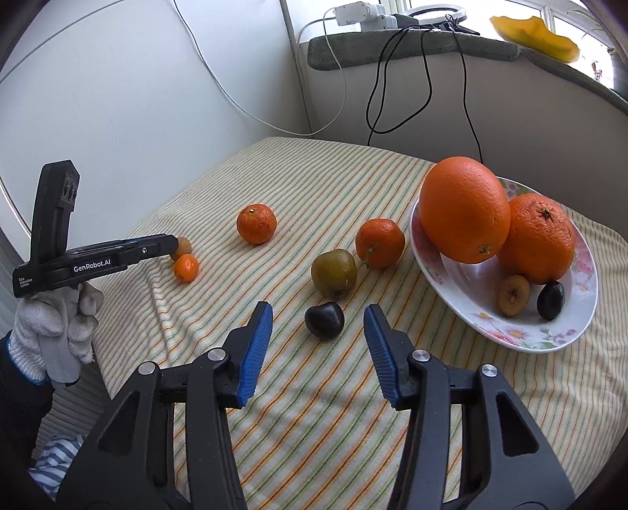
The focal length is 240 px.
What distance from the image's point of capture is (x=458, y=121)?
0.323 meters

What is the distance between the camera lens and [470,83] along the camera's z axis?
261mm

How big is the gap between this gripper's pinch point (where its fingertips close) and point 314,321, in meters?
0.016

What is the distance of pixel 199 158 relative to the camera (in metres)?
0.377

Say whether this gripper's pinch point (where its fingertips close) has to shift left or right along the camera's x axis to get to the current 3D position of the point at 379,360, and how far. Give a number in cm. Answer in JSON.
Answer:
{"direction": "right", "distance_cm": 2.4}

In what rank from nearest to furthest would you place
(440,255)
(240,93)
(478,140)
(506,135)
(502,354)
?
(502,354), (440,255), (506,135), (478,140), (240,93)

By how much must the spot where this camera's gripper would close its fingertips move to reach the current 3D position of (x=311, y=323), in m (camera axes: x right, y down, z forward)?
(-0.004, 0.010, 0.014)

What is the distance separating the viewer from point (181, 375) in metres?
0.066

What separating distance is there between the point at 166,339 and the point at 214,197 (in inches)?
8.66

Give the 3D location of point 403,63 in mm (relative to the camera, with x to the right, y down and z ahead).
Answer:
(152, -319, 307)

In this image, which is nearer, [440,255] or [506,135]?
[440,255]

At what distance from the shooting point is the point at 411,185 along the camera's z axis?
25.2 centimetres

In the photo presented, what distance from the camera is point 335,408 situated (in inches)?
4.54

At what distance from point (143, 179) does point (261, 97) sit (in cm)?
28.5

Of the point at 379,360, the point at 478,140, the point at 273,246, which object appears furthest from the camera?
the point at 478,140

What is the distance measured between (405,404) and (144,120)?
17.27 inches

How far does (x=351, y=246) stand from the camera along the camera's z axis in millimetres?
205

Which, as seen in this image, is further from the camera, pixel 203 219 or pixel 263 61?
pixel 263 61

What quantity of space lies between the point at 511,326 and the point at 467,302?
0.035m

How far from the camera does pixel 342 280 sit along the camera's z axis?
0.523ft

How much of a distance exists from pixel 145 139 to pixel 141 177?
0.062 metres

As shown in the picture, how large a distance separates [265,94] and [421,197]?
437 millimetres

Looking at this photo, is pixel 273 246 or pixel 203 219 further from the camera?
pixel 203 219

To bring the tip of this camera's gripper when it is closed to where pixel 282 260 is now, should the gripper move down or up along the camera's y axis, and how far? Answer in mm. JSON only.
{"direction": "up", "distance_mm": 25}

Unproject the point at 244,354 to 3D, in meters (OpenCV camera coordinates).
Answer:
(-0.025, 0.038, 0.076)

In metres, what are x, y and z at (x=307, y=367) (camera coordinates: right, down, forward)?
(-0.005, 0.074, 0.136)

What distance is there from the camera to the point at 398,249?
0.165 meters
